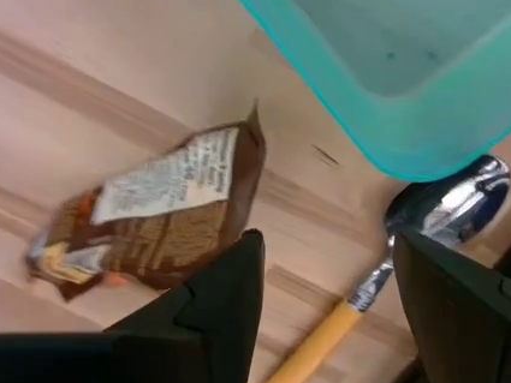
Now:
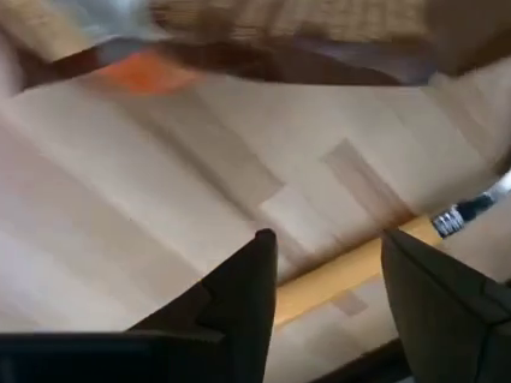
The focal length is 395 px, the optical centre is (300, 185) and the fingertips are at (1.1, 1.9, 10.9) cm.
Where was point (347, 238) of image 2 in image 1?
[305, 325]
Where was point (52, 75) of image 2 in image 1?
[82, 288]
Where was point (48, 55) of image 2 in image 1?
[77, 281]
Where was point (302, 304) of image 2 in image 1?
out of view
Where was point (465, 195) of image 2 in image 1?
[368, 275]
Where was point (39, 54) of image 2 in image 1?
[72, 281]
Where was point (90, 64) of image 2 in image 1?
[98, 279]
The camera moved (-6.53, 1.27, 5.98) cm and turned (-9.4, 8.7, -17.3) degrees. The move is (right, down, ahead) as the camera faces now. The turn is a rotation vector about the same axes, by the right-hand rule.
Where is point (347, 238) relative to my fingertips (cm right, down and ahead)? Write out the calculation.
In image 1: (305, 325)
Lens distortion: small
Corrected for the turn = (305, 325) rotated by (9.4, -8.7, 17.3) degrees = (215, 244)
Disparity in x = 215 - 347 = -132 px
Pixels from centre = 215 - 300 = -85 px
Depth = (focal length * move right - pixels from centre * move ahead) / disparity = (395 * (-6.53) - (-85) * 5.98) / (-132) = (-2579.35 - (-508.3)) / (-132) = -2071.05 / (-132) = 15.7 cm
Right of the camera = (x - centre x) * depth / focal length = (347 - 300) * 15.7 / 395 = 1.9 cm
Down from the camera = (y - centre y) * depth / focal length = (238 - 185) * 15.7 / 395 = 2.1 cm
From the fingertips = (right, down, depth) - fingertips = (1.9, 2.1, 15.7) - (1.1, 1.9, 10.9) = (0.8, 0.2, 4.8) cm
Between the fingers? no
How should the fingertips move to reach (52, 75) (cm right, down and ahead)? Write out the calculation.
In image 1: (82, 288)
Lens distortion: small
Corrected for the turn = (82, 288) rotated by (9.4, -8.7, 17.3) degrees = (-13, 145)
Disparity in y = 145 - 75 = 70 px
Pixels from centre = 145 - 185 = -40 px
Depth = (focal length * move down - pixels from centre * move ahead) / disparity = (395 * 1.27 - (-40) * 5.98) / 70 = (501.65 - (-239.2)) / 70 = 740.85 / 70 = 10.6 cm
Right of the camera = (x - centre x) * depth / focal length = (52 - 300) * 10.6 / 395 = -6.7 cm
Down from the camera = (y - centre y) * depth / focal length = (75 - 185) * 10.6 / 395 = -3.0 cm
From the fingertips = (right, down, depth) - fingertips = (-6.7, -3.0, 10.6) - (1.1, 1.9, 10.9) = (-7.8, -4.9, -0.3) cm
Between the fingers? no
